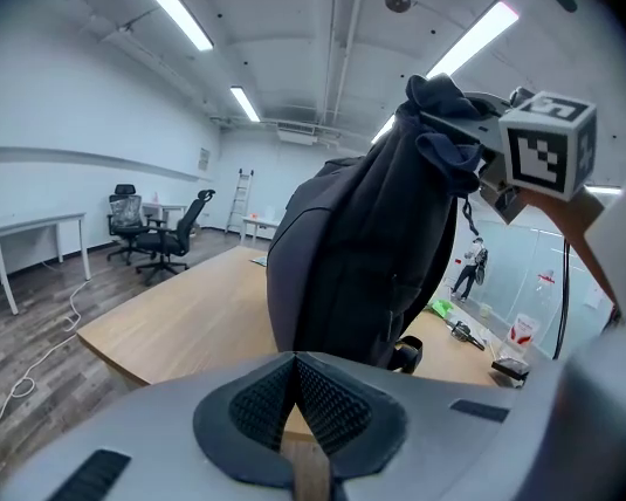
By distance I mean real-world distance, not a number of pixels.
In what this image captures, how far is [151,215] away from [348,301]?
9.868 ft

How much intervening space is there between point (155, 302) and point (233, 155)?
210.08 inches

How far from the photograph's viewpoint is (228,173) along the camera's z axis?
14.727ft

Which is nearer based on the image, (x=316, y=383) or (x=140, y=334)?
(x=316, y=383)

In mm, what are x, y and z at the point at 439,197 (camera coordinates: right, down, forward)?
(128, -55, 161)

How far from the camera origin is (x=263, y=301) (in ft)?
1.415

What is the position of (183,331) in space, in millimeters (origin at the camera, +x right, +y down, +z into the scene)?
(-228, 142, 244)

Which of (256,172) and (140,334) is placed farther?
(256,172)

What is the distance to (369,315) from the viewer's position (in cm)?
17.3

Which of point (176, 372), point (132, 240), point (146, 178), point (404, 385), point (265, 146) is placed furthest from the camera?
point (265, 146)

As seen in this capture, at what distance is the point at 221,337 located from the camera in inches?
10.42

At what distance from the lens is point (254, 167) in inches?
176.70

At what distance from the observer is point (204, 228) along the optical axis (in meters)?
4.585

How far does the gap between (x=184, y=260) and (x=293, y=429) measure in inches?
114.31

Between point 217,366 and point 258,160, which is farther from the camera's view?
point 258,160

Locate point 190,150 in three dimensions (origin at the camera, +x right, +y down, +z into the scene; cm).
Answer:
(-274.7, -238.8, 327.1)

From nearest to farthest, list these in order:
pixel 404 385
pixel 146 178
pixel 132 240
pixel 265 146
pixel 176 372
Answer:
pixel 404 385, pixel 176 372, pixel 132 240, pixel 146 178, pixel 265 146

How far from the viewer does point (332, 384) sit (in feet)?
0.229

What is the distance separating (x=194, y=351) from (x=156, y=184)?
158.68 inches

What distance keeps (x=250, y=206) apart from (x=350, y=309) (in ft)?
16.153

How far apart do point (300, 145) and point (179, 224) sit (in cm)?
379.3

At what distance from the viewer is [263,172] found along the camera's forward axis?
450.6 cm

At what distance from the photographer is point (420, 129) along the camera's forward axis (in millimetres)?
158
